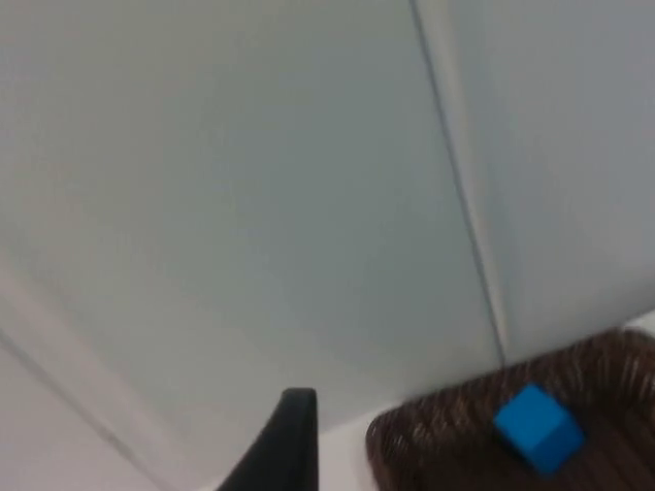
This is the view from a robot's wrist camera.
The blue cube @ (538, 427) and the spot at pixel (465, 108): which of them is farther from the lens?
the spot at pixel (465, 108)

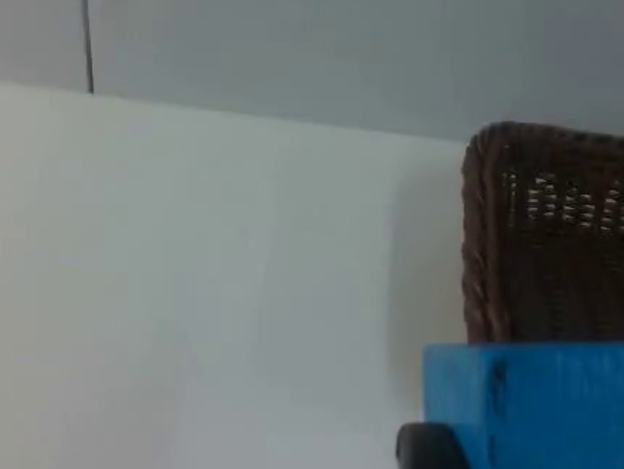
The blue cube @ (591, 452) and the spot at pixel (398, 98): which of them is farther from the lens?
the spot at pixel (398, 98)

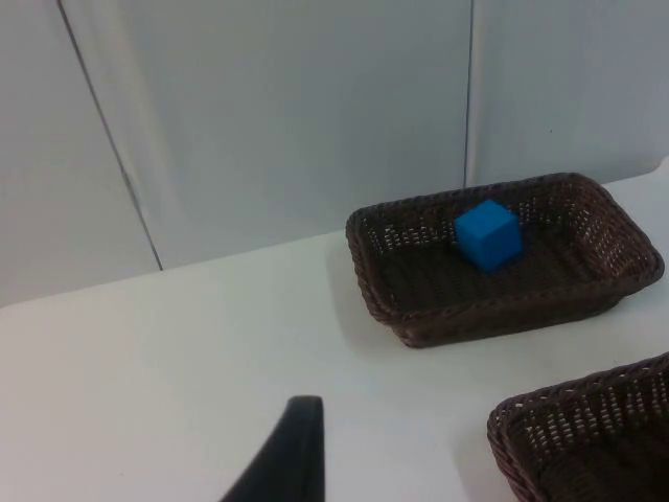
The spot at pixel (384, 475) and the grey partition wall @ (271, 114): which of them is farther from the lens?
the grey partition wall @ (271, 114)

